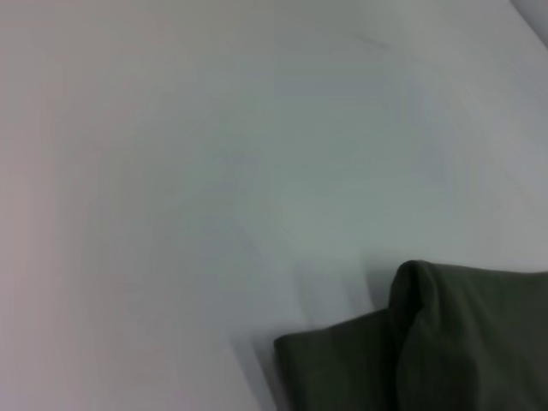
est. distance the white table seen at column 215, row 172 to the shirt seen at column 445, row 342 - 5.3 in
est. distance the surface at column 68, row 340 to the surface at column 374, row 316 - 5.6 in
est. distance the surface at column 197, row 154 to the surface at column 361, row 92 - 7.6 in
est. distance the surface at column 192, row 343 to the surface at column 484, row 201 - 11.7 in
